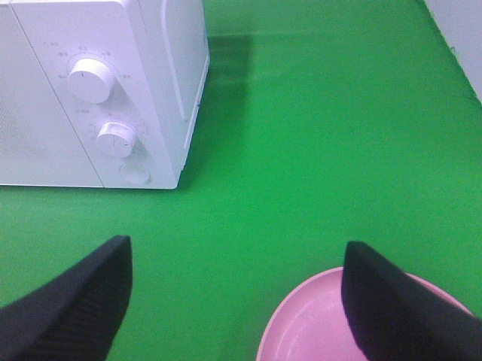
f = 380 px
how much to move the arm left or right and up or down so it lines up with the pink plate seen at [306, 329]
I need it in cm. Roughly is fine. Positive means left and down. (-6, 19)
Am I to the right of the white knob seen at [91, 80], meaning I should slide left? Yes.
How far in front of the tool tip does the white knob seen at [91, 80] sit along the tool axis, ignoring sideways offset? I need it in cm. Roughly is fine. 24
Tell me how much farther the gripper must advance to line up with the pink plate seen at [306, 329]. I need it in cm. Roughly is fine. 17
